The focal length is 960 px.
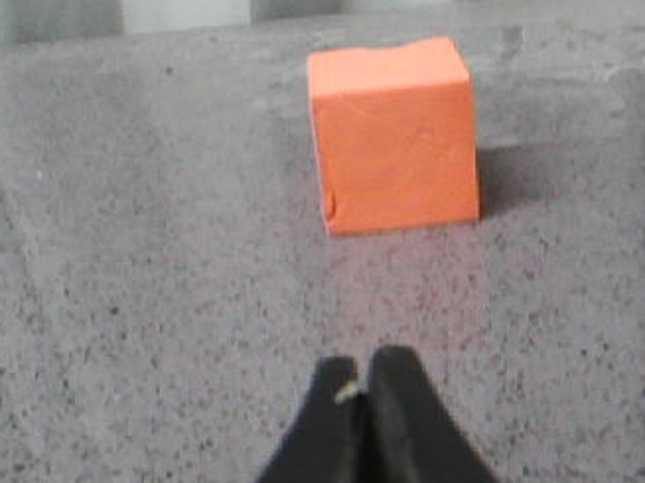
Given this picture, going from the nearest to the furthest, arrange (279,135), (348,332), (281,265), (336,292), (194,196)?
(348,332)
(336,292)
(281,265)
(194,196)
(279,135)

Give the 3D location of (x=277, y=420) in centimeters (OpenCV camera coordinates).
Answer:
(-1.2, 5.0, 27.7)

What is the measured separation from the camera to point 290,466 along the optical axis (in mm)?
89

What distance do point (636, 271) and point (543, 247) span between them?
3.6 cm

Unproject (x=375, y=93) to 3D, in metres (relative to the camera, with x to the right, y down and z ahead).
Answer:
(0.019, -0.054, 0.349)

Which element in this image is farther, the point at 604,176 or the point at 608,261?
the point at 604,176

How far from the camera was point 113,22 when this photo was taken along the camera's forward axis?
74.3 centimetres

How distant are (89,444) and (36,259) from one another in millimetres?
140

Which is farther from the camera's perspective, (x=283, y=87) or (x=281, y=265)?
(x=283, y=87)

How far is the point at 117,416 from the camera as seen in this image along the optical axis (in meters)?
0.291

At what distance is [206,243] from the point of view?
0.391 meters

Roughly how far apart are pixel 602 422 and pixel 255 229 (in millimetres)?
180

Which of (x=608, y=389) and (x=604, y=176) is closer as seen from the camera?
(x=608, y=389)

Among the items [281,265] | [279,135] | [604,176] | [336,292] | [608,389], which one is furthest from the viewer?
[279,135]

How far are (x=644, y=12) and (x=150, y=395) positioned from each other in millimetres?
448

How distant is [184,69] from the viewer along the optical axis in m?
0.636

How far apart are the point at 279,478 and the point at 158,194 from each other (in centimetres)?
36.9

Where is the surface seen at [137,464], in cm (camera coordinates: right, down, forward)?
(-5.0, 6.0, 27.1)

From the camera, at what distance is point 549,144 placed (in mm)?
431

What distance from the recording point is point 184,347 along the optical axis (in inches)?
12.66

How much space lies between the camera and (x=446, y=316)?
0.313m

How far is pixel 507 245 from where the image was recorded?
35.1 centimetres

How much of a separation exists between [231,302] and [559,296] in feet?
0.371
